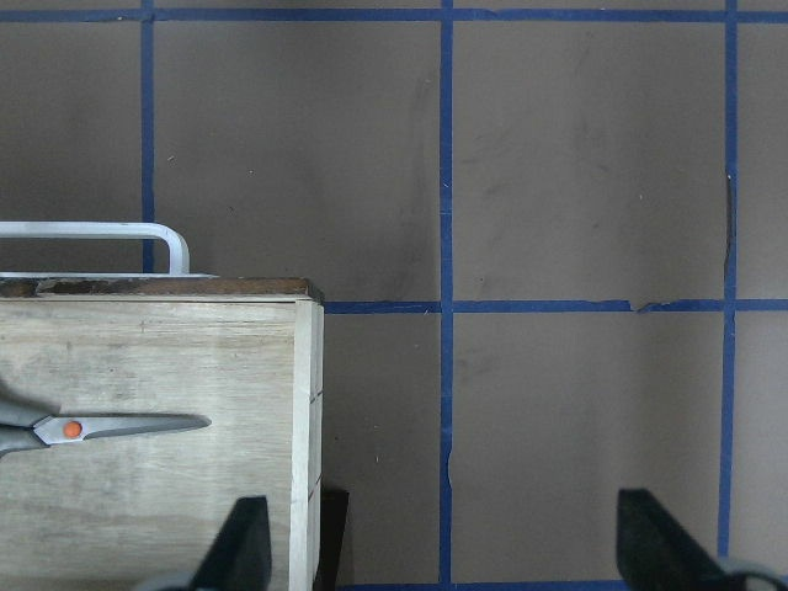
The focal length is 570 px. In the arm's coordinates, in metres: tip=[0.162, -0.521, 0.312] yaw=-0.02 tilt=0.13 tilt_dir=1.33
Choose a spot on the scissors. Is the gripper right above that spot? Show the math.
Scissors: pixel (28, 427)
Where the gripper would land: (404, 375)
Offset right in the picture ≈ -0.234 m
Offset up in the picture ≈ -0.013 m
Picture right, in the arm's axes = (cos(yaw), sin(yaw)) = (cos(-0.02), sin(-0.02)) = (1.000, -0.020)
Picture up, in the arm's axes = (-sin(yaw), cos(yaw)) = (0.020, 1.000)
Move = offset right × picture right + offset up × picture up = -0.234 × (1.000, -0.020) + (-0.013) × (0.020, 1.000) = (-0.234, -0.008) m
Target = tip + move = (0.162, -0.521) + (-0.234, -0.008) = (-0.072, -0.529) m
Distance to move = √((-0.234)² + (-0.008)²) = 0.234 m
Lined up (within 0.02 m)? 0.234 ≥ 0.02, so no
